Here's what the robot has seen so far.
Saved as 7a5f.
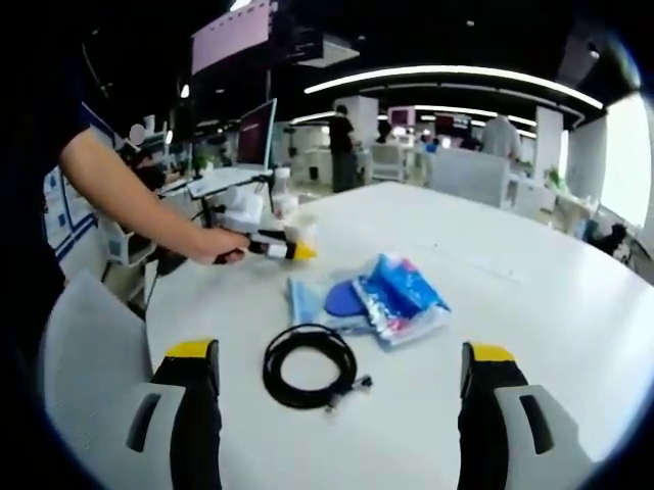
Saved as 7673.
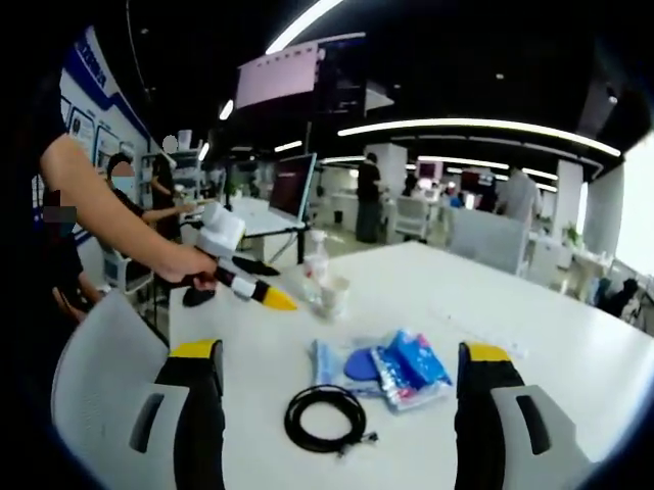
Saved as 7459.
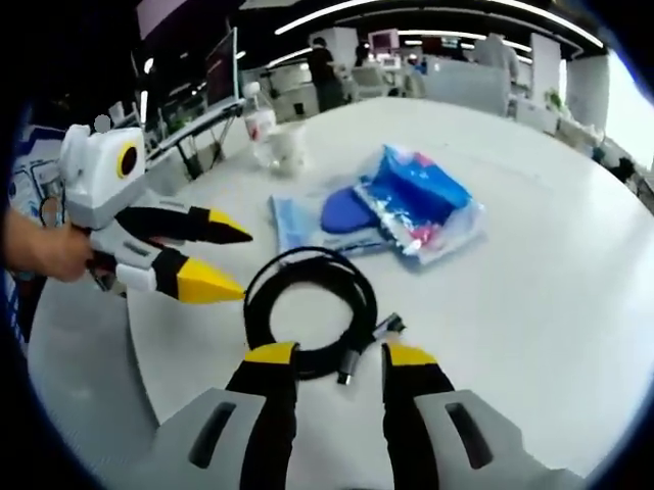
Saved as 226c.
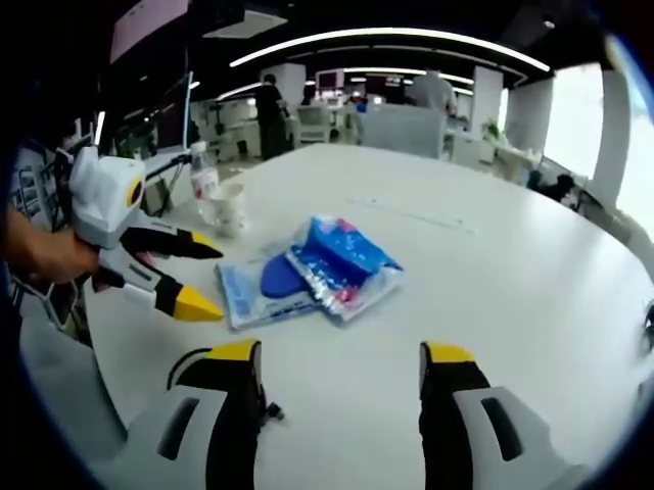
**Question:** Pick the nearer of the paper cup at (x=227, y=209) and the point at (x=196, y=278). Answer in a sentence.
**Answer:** Comparing the paper cup at (x=227, y=209) with the point at (x=196, y=278), the nearer to the camera is the point at (x=196, y=278).

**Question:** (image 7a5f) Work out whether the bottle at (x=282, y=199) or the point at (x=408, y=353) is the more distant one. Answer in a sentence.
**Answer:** Of the bottle at (x=282, y=199) and the point at (x=408, y=353), the more remote from the camera is the bottle at (x=282, y=199).

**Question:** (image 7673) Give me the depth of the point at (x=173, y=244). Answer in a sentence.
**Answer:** The range from the camera to the point at (x=173, y=244) is 24.8 centimetres.

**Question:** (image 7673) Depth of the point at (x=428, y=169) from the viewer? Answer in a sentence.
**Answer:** The point at (x=428, y=169) lies at roughly 314.6 centimetres from the camera.

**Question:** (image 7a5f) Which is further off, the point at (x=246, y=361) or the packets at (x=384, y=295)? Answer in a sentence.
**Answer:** Of the point at (x=246, y=361) and the packets at (x=384, y=295), the one sitting further away is the packets at (x=384, y=295).

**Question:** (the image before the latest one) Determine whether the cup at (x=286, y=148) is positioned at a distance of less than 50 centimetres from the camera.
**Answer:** Yep

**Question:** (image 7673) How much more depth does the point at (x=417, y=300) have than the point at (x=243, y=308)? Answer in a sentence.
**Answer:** The difference in camera distance, the point at (x=417, y=300) minus the point at (x=243, y=308), is 9.1 centimetres.

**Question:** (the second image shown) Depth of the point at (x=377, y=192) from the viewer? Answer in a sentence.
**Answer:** The point at (x=377, y=192) is at a depth of 355.4 centimetres.

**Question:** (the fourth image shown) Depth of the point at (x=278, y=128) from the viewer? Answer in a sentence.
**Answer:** The camera depth at the point at (x=278, y=128) is 300.7 centimetres.

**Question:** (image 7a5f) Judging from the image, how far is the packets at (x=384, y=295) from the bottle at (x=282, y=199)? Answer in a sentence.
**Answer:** The distance separating the packets at (x=384, y=295) and the bottle at (x=282, y=199) is roughly 29.9 centimetres.

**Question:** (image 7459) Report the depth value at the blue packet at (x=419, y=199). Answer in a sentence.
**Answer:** The blue packet at (x=419, y=199) is at a depth of 19.5 centimetres.

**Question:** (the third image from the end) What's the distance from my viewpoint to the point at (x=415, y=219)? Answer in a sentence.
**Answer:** The point at (x=415, y=219) has a depth from the camera of 278.4 centimetres.

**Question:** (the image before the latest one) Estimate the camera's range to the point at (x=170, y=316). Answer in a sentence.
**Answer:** The depth of the point at (x=170, y=316) is 18.6 centimetres.

